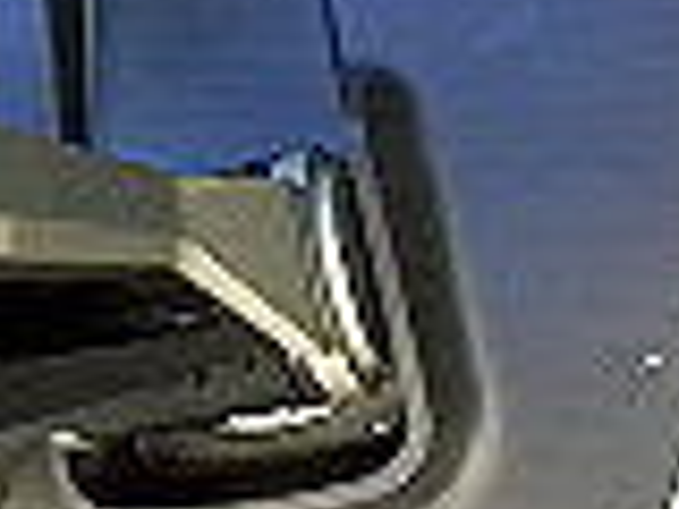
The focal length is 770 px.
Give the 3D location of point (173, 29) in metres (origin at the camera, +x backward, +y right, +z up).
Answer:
(-0.481, -0.105, 0.143)

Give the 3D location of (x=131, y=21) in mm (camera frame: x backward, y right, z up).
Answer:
(-492, -135, 152)

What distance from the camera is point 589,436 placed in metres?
0.354

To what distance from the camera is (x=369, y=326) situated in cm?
34.1

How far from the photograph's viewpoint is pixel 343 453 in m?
0.379

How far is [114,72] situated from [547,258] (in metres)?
0.300

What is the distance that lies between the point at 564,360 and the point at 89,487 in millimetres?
257

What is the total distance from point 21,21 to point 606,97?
37.0 cm

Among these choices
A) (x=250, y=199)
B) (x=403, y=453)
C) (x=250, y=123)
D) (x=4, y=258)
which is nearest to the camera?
(x=4, y=258)

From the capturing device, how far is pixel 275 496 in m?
0.372

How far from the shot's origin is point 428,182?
38.2 centimetres

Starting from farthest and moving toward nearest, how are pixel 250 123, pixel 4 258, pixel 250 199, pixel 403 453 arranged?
pixel 250 123 > pixel 403 453 > pixel 250 199 > pixel 4 258

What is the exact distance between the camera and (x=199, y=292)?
257 mm

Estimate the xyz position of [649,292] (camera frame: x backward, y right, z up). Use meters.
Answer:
(-0.358, 0.139, -0.017)

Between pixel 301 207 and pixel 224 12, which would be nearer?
pixel 301 207

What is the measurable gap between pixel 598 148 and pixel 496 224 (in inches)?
2.31

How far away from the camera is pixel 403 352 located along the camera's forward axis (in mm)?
357

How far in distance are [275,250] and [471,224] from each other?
124mm

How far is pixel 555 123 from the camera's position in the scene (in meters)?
0.376

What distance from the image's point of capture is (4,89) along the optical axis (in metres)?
0.501

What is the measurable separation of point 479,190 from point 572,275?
2.32 inches

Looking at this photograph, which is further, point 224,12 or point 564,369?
point 224,12

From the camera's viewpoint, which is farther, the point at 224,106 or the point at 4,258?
the point at 224,106
